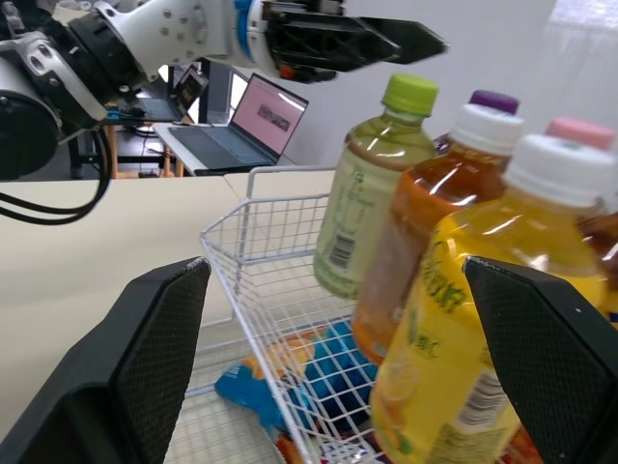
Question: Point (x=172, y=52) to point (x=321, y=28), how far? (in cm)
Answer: 12.9

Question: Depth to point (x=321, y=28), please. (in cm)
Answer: 21.9

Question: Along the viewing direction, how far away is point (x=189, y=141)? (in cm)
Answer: 112.7

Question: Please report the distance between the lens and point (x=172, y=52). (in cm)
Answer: 28.3

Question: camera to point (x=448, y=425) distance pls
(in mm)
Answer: 155

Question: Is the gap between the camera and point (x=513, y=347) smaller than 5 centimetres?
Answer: no

